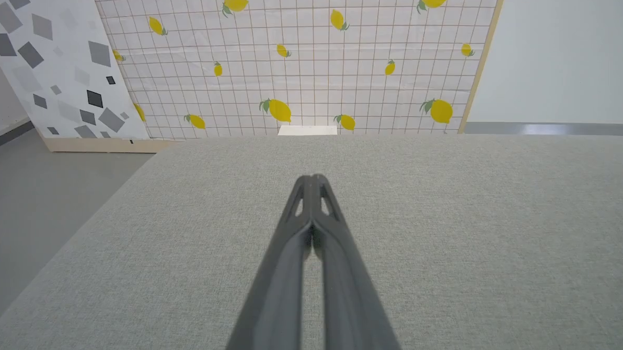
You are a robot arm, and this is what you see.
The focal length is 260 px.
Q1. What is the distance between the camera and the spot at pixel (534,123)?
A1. ~112.6 centimeters

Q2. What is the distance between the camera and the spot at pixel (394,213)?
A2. ~28.7 centimeters

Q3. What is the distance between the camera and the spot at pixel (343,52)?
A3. ~81.1 centimeters

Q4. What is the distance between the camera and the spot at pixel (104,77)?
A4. ~88.7 centimeters

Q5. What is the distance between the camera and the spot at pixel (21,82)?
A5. ~90.8 centimeters

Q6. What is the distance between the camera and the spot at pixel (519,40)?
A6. ~93.1 centimeters

